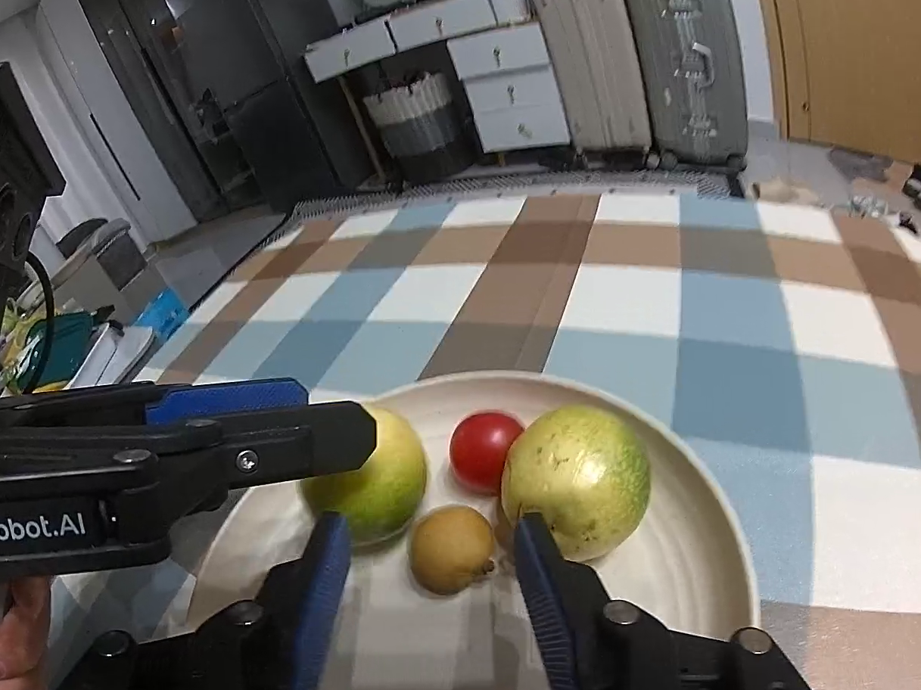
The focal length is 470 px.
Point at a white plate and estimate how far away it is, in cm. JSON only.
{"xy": [698, 570], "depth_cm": 12.6}
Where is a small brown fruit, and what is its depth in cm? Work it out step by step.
Pixel: (452, 548)
Endpoints: (409, 567), (492, 532)
Apparent size = sqrt((492 - 409)^2 + (567 - 532)^2) = 90 px
True size ≈ 3.0 cm
Distance from the camera = focal length * true size / apparent size = 470 * 3.0 / 90 = 15.7 cm
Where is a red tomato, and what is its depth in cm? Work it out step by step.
Pixel: (483, 449)
Endpoints: (465, 489), (496, 410)
Apparent size = sqrt((496 - 465)^2 + (489 - 410)^2) = 85 px
True size ≈ 3.1 cm
Distance from the camera = focal length * true size / apparent size = 470 * 3.1 / 85 = 17.1 cm
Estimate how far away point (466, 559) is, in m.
0.144
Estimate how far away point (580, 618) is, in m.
0.079
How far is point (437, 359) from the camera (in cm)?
25.5
